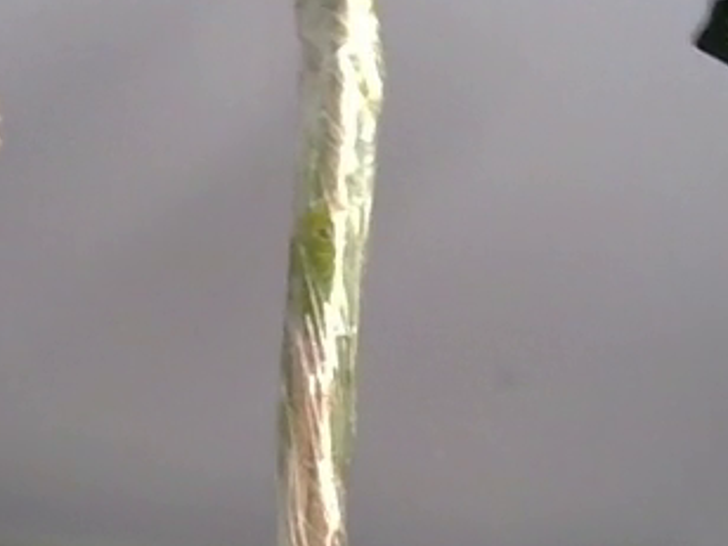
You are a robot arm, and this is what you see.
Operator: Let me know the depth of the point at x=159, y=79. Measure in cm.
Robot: 67.9 centimetres.
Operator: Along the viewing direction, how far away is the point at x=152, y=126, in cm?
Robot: 69.0 centimetres.
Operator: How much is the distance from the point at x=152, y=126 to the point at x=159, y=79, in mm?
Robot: 32 millimetres.
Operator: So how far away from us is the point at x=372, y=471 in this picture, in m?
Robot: 0.756 metres.
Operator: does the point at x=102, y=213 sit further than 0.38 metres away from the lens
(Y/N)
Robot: Y.
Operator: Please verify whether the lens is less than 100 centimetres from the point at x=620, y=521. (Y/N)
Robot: Y.
